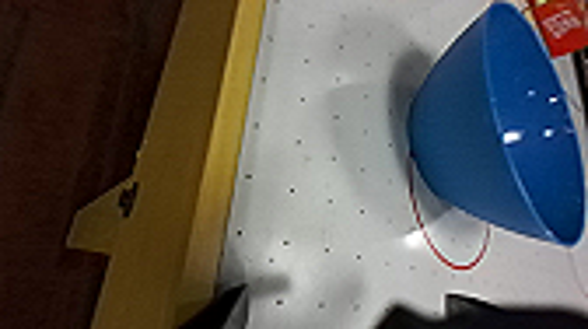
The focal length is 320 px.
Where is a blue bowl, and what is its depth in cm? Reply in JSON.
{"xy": [495, 148], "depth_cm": 15.6}
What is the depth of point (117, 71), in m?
0.87
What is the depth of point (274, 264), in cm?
14.3
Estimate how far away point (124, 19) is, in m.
0.92
